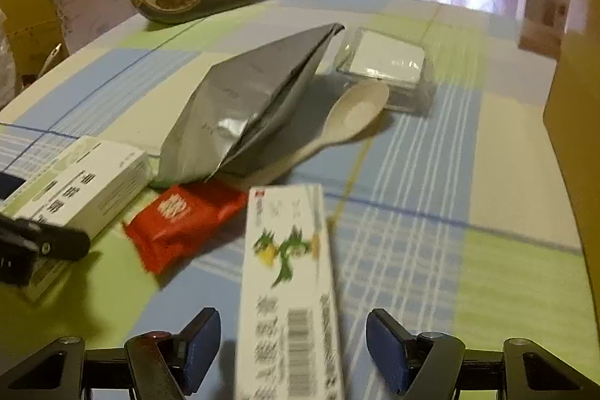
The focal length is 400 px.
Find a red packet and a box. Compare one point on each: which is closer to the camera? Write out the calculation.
Red packet: pixel (185, 216), depth ~ 20.9 cm
Box: pixel (289, 359), depth ~ 12.3 cm
Depths: 12.3 < 20.9
Answer: box
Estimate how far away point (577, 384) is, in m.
0.062
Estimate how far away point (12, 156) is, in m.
0.304
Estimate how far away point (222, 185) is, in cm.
23.2
